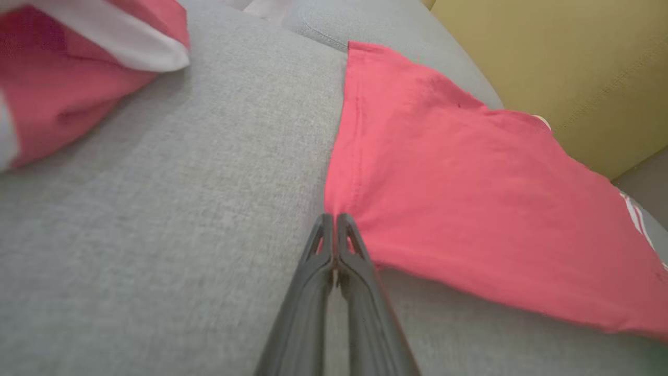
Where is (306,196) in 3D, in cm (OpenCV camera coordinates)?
(-1.6, -0.2, 14.7)

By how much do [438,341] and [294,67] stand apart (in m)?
0.240

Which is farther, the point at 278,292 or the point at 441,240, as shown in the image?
the point at 441,240

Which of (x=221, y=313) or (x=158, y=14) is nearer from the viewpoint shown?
(x=221, y=313)

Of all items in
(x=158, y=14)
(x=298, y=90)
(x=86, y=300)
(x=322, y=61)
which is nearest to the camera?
(x=86, y=300)

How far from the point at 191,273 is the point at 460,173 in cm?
19.0

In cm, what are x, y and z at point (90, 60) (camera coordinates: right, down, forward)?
(-12.2, -7.0, 12.0)

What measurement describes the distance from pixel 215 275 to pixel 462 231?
141 mm

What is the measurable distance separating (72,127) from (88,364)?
0.096 metres

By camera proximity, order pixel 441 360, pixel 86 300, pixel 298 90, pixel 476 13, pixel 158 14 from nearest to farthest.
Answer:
pixel 86 300
pixel 441 360
pixel 158 14
pixel 298 90
pixel 476 13

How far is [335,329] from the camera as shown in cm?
11.1

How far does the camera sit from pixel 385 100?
22.5 centimetres

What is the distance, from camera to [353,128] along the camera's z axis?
0.189 meters

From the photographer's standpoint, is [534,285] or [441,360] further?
[534,285]

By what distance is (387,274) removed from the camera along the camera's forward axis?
0.137m

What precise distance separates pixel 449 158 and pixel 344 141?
0.299 feet

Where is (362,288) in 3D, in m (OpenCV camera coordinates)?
(0.008, 0.024, 0.069)

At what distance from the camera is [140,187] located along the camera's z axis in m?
0.117

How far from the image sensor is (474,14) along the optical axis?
0.914m

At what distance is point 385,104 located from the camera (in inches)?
8.65

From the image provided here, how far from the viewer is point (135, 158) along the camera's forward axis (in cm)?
12.4

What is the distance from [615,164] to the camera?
588 millimetres

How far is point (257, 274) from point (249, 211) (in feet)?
0.108
